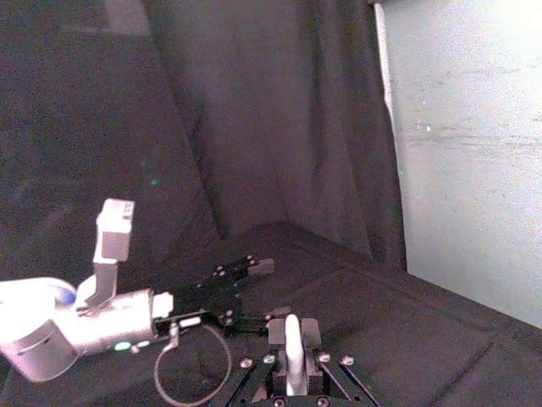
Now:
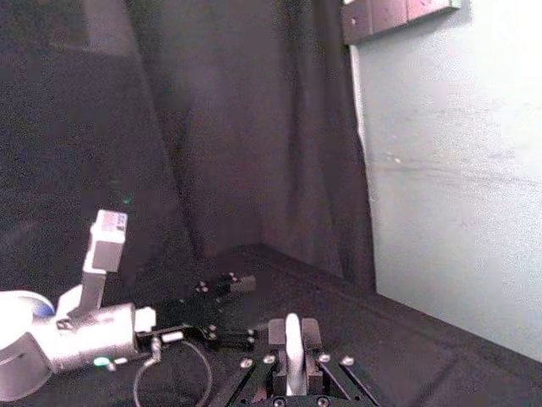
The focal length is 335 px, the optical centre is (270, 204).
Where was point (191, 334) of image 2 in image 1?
[210, 318]
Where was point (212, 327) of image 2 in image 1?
[229, 312]
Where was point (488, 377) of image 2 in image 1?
[524, 365]
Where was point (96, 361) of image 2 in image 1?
[116, 346]
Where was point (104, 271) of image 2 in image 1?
[114, 261]
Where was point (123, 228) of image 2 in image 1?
[129, 217]
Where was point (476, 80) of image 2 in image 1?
[520, 33]
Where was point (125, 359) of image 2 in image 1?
[148, 342]
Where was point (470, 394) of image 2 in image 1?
[503, 382]
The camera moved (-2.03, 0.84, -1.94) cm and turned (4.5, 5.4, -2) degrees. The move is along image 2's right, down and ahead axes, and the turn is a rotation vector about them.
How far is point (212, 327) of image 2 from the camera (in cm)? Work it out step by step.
Same point in image 1: (229, 312)
Lens distortion: small
Corrected for the turn = (229, 312) rotated by (-4.5, -5.4, 2) degrees = (190, 342)
Disparity in x = 190 - 212 = -22 px
Pixels from centre = 190 - 270 = -80 px
Depth = (focal length * move right - pixels from centre * move ahead) / disparity = (335 * (-2.03) - (-80) * (-1.94)) / (-22) = (-680.05 - 155.2) / (-22) = -835.25 / (-22) = 38.0 cm
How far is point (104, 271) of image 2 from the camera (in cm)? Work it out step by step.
Same point in image 1: (114, 261)
Lens distortion: small
Corrected for the turn = (114, 261) rotated by (-4.5, -5.4, 2) degrees = (68, 286)
Disparity in x = 68 - 104 = -36 px
Pixels from centre = 68 - 270 = -202 px
Depth = (focal length * move right - pixels from centre * move ahead) / disparity = (335 * (-2.03) - (-202) * (-1.94)) / (-36) = (-680.05 - 391.88) / (-36) = -1071.93 / (-36) = 29.8 cm
